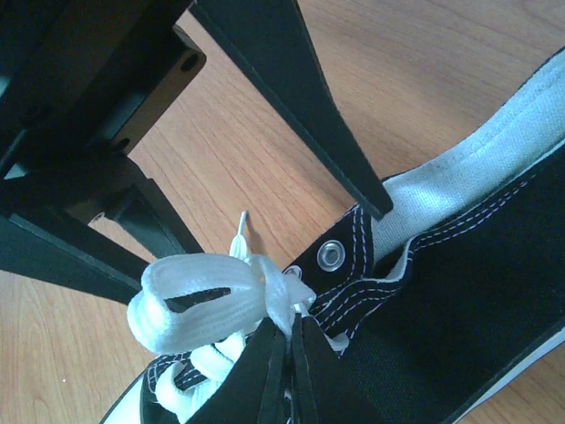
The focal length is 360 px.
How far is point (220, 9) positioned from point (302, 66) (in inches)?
0.72

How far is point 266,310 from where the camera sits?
0.09 m

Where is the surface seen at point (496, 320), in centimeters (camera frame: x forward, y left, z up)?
(10.8, -6.5, -3.3)

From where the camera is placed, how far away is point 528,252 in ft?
0.35

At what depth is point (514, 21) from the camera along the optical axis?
0.17 m

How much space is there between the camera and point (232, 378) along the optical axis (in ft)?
0.21

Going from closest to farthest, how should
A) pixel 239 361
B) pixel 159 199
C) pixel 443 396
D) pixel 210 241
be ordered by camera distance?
pixel 239 361 < pixel 443 396 < pixel 159 199 < pixel 210 241

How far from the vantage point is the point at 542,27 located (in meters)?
0.17

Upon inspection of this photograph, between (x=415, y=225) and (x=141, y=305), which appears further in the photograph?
(x=415, y=225)

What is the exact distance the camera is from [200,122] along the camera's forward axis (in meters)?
0.27

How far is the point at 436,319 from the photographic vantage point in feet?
0.38

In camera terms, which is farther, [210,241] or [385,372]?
[210,241]

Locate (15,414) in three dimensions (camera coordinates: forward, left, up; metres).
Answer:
(0.249, 0.186, -0.141)

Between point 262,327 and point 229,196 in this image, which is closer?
point 262,327

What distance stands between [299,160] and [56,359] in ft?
0.72

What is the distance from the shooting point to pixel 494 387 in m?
0.11

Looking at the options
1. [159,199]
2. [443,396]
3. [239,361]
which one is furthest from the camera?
[159,199]

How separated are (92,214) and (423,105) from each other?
0.16 m

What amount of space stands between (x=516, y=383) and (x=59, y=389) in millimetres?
263

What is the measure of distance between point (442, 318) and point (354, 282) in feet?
0.11

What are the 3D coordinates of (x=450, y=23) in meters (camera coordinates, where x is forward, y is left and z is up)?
(0.192, -0.092, 0.103)

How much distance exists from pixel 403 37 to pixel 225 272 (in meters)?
0.18

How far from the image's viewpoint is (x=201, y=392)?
12.8 centimetres
